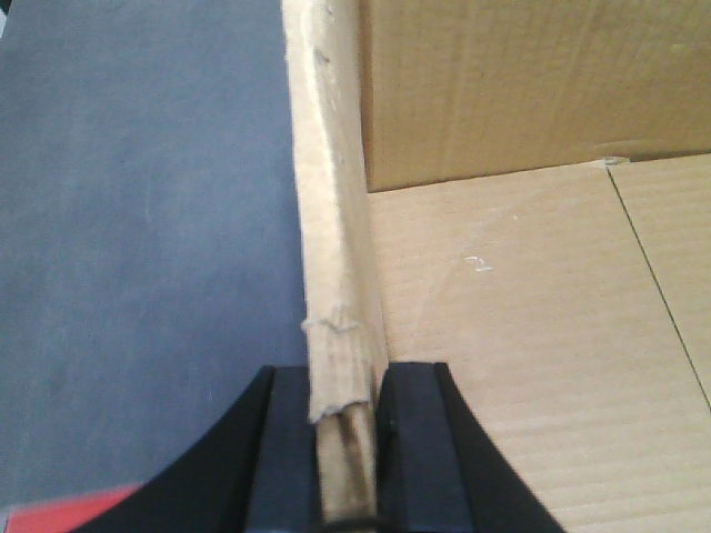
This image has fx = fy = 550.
[request] Please identify which of point (400,290) and point (36,59) is nearest the camera. Return JSON.
[reply] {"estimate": "point (400,290)"}
[request] Estimate the distance that separates point (446,419) and point (36,59). (Unit: cm) No need to be exact. Return JSON.
[reply] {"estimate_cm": 70}
[request] Tell me the distance from the camera to point (476,108). (Unit: cm) No need to be exact. Return JSON.
[reply] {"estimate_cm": 27}
